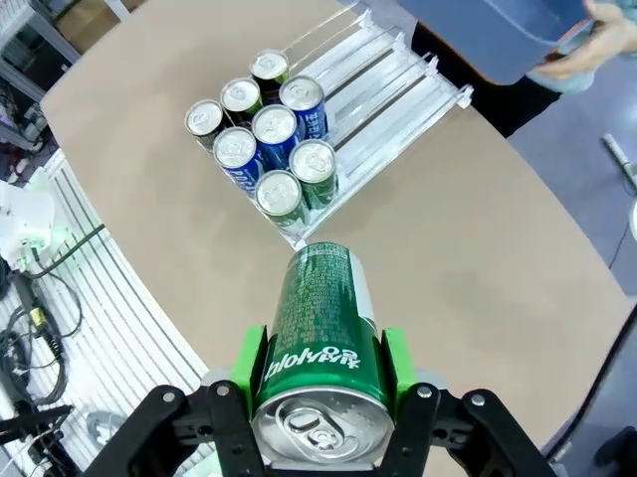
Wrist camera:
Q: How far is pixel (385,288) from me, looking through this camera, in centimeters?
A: 50.6 cm
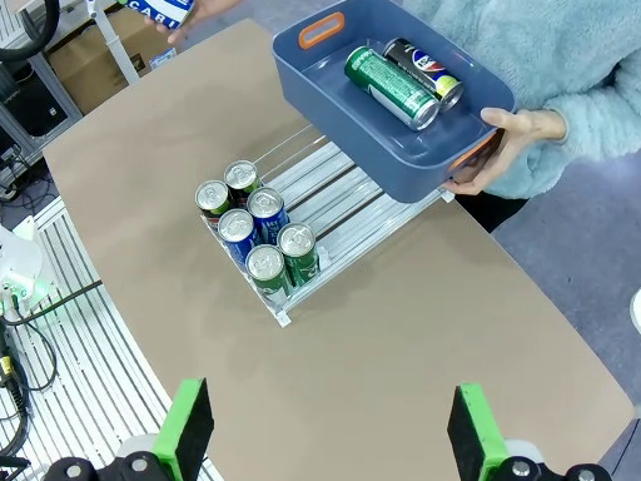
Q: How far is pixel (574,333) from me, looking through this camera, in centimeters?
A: 67.1 cm
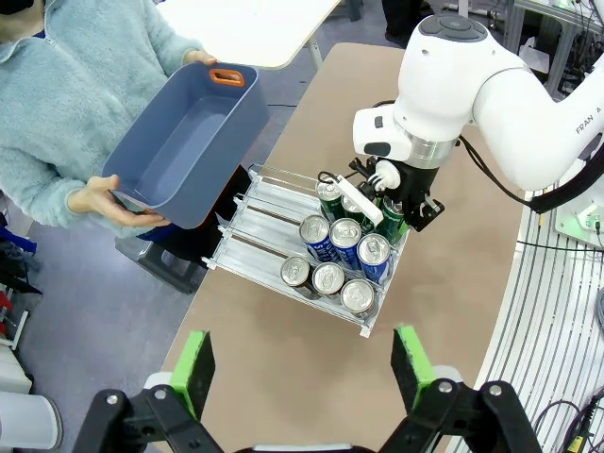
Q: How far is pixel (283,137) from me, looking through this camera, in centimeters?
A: 82.6 cm
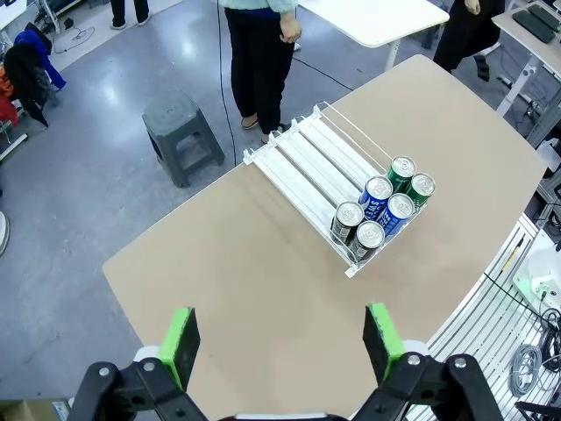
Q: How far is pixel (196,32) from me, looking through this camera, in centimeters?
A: 238.3 cm
